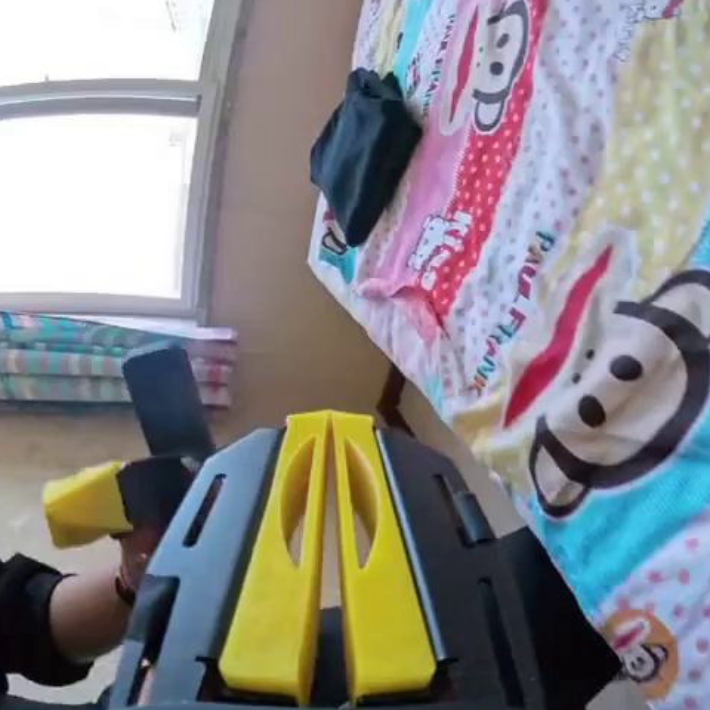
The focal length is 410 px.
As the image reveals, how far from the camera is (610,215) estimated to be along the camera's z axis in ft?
0.576

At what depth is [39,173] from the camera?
126.4 cm

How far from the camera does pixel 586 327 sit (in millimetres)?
187

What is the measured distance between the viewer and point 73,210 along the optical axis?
136.8 cm

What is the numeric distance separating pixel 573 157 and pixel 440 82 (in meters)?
0.190

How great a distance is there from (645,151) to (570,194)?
0.159ft

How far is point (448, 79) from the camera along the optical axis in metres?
0.308

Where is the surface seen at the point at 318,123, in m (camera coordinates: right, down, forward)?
(-0.118, -0.858, 1.426)

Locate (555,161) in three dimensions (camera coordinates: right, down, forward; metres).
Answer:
(0.108, -0.108, 0.203)

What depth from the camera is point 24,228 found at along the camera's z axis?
130.7 cm

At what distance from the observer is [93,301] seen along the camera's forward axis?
141.7 centimetres

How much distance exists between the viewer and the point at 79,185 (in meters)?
1.346

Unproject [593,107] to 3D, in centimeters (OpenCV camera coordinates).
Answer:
(12.1, -13.1, 17.6)

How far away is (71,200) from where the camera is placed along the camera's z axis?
1351mm
